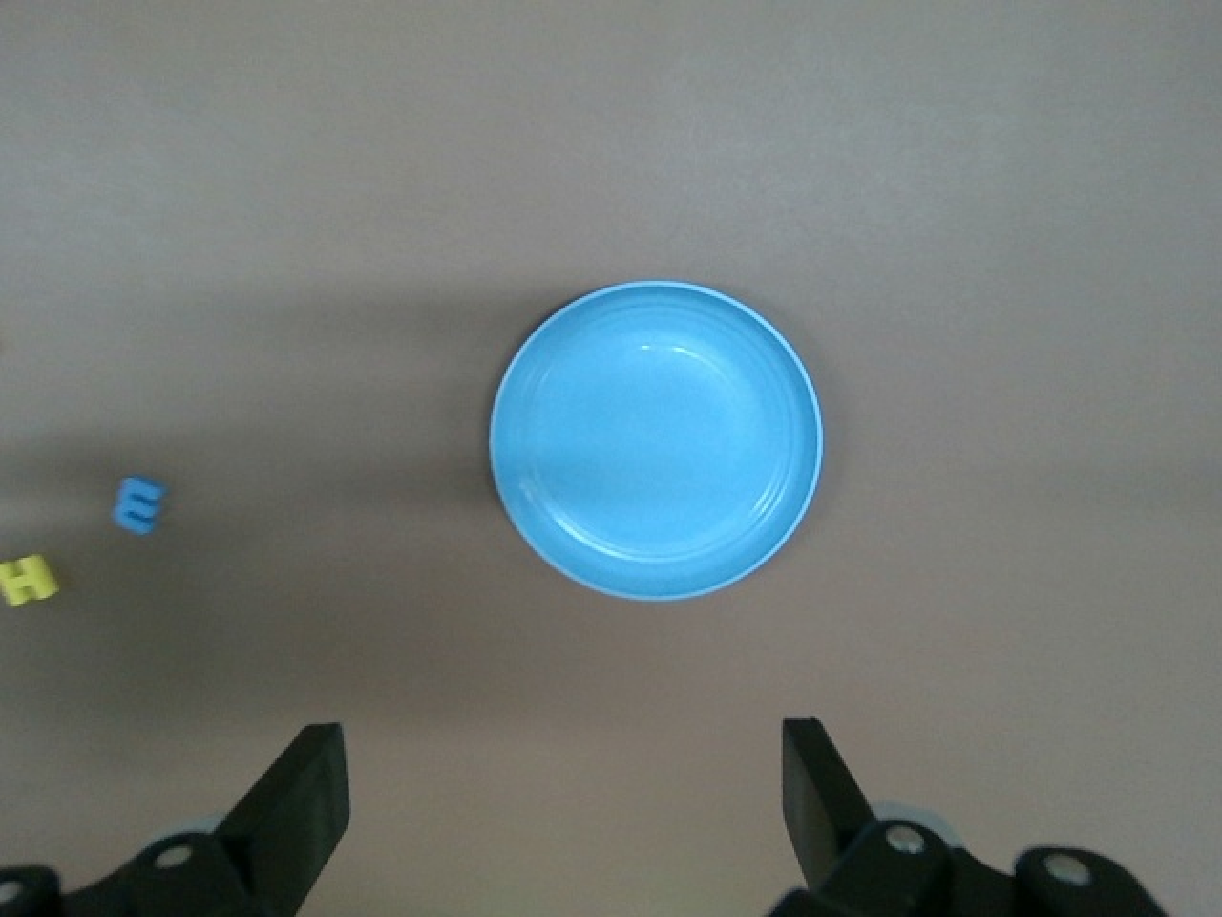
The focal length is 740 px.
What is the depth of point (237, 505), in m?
0.491
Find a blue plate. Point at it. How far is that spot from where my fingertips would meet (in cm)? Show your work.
Where the fingertips would meet: pixel (566, 730), depth ≈ 16.4 cm
Blue plate: pixel (655, 438), depth ≈ 45.5 cm
Ahead = object depth - fingertip depth = 45.5 - 16.4 = 29.1 cm
Right of the fingertips ≈ 3.6 cm
Down from the fingertips ≈ -7.4 cm
Distance = √(ahead² + right² + down²) = √(29.1² + 3.6² + (-7.4)²) = 30.2 cm
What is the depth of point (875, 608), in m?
0.485
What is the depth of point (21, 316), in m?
0.461
